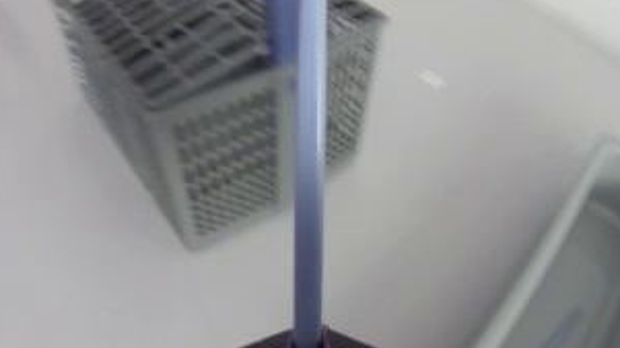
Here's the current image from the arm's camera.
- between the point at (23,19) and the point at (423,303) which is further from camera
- Measured from the camera, the farther of the point at (23,19) and the point at (423,303) is the point at (23,19).
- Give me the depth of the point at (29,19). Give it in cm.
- The camera's distance to the point at (29,19) comes out to 48.4 centimeters.
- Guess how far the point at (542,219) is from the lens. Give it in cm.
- The z-distance from the camera to the point at (542,219) is 32.0 centimeters.
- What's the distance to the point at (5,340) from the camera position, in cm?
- The camera is separated from the point at (5,340) by 23.4 centimeters.
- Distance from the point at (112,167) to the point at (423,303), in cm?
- The distance of the point at (423,303) from the point at (112,167) is about 24.0 centimeters.
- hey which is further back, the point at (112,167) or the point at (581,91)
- Of the point at (112,167) and the point at (581,91), the one with the larger depth is the point at (581,91).
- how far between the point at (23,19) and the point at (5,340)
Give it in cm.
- The segment joining the point at (23,19) and the point at (5,340) has a length of 42.5 centimeters.
